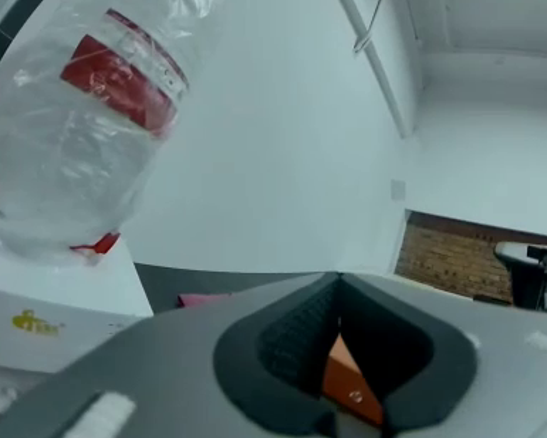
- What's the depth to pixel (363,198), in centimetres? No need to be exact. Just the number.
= 129
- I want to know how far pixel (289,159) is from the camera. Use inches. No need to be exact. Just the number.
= 31
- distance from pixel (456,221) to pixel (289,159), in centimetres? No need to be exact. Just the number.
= 163
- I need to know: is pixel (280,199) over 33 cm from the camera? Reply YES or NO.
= YES.
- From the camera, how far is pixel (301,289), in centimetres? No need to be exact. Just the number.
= 10
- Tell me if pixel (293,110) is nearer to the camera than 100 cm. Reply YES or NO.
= YES.
